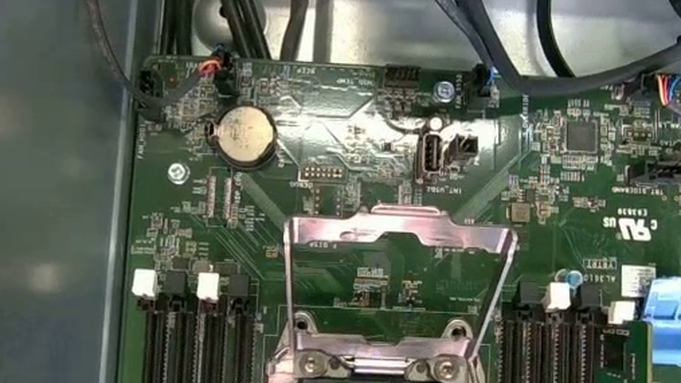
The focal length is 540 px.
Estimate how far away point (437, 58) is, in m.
0.210
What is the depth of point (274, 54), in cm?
21.1
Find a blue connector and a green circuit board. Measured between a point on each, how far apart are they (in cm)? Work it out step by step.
Blue connector: at (668, 307), depth ≈ 18.8 cm
Green circuit board: at (548, 174), depth ≈ 19.5 cm
Offset across the image ≈ 6.3 cm
Depth offset = 19.5 − 18.8 = 0.7 cm
Straight-line distance = √(offset across the image² + depth offset²) = √(6.3² + 0.7²) = 6.3 cm
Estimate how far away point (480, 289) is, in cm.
19.0
